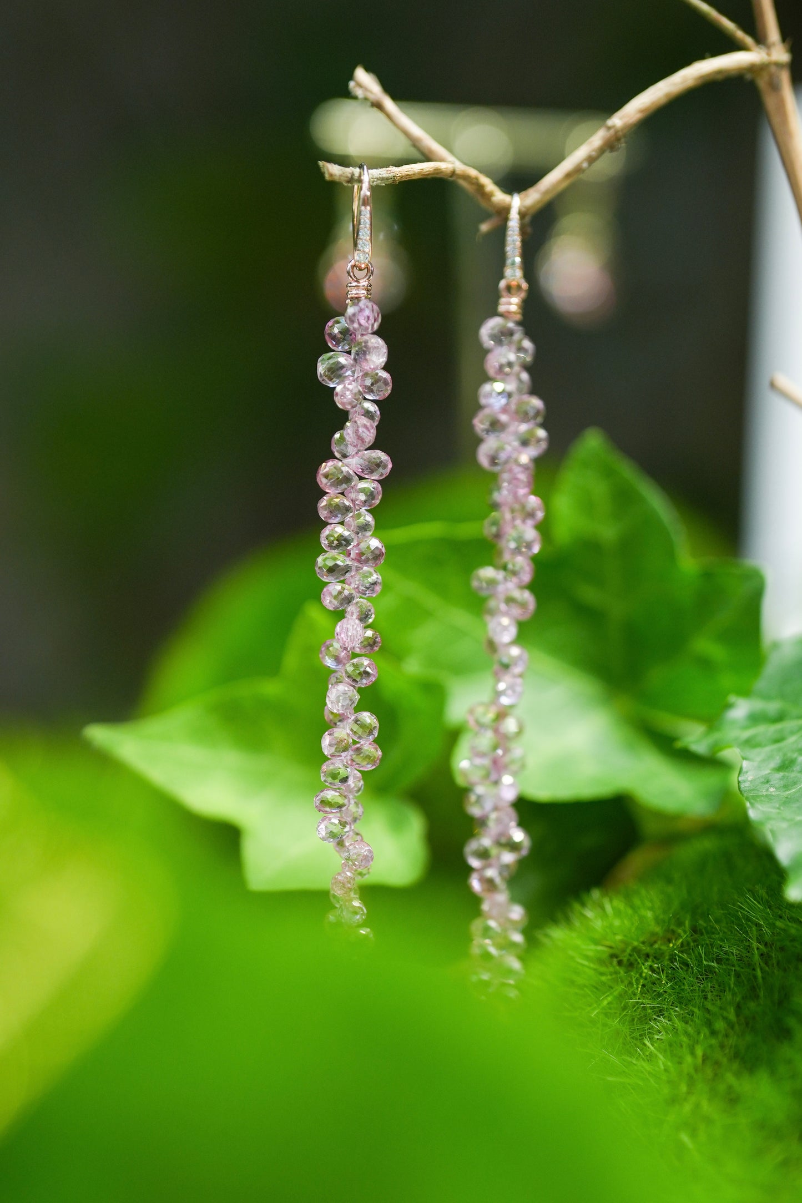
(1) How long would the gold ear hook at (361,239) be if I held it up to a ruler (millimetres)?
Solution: 16
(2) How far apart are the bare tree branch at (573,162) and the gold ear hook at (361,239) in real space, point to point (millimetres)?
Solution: 27
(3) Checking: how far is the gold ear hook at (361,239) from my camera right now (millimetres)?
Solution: 162
